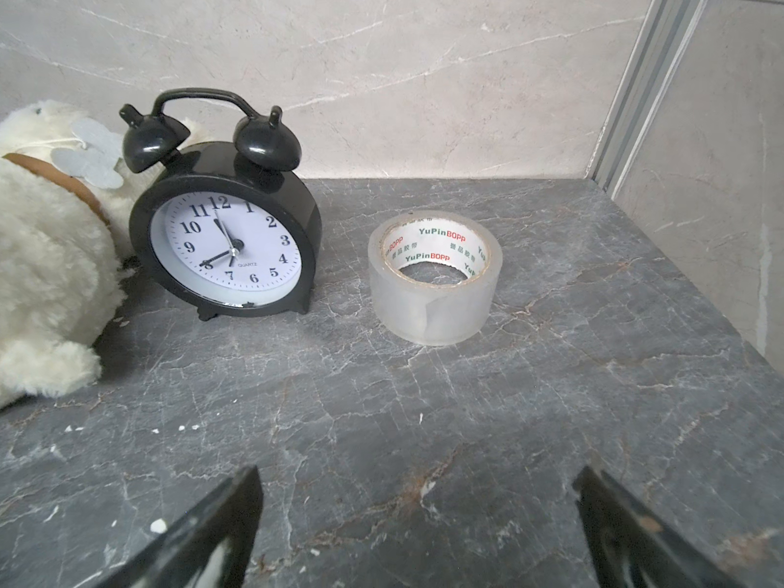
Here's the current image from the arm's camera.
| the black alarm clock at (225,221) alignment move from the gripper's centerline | left by 4.9 in and up by 1.4 in |
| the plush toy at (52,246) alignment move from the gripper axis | left by 7.9 in and up by 1.2 in |
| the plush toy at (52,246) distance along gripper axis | 4.1 in |
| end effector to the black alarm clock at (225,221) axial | 5.3 in |
